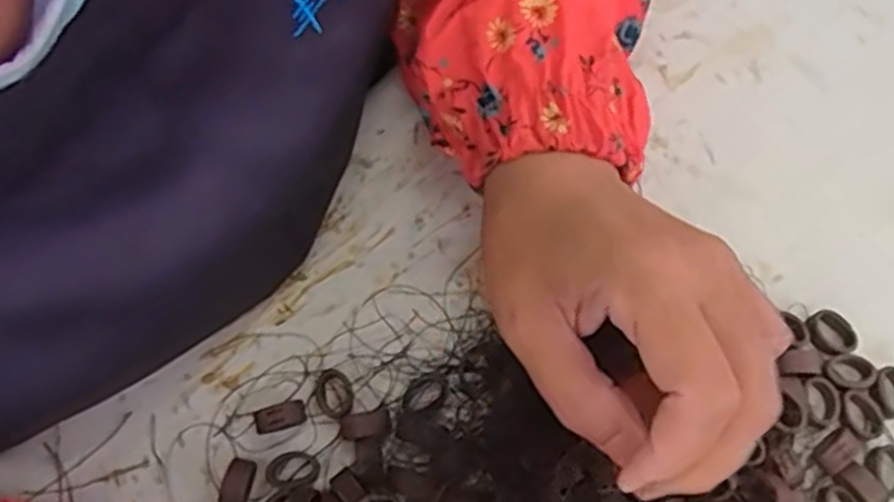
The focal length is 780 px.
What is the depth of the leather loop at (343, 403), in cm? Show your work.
Edges: (334, 368), (334, 419)
Physical span ≈ 2.2 cm
Span in the image = 419 - 368 = 51 px
Depth = focal length · physical span / span in the image = 780 · 2.2 / 51 = 33.6 cm
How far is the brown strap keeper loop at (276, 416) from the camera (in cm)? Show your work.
Edges: (254, 423), (305, 407)
Physical span ≈ 2.2 cm
Span in the image = √((305 - 254)² + (423 - 407)²) = 53 px
Depth = focal length · physical span / span in the image = 780 · 2.2 / 53 = 32.4 cm
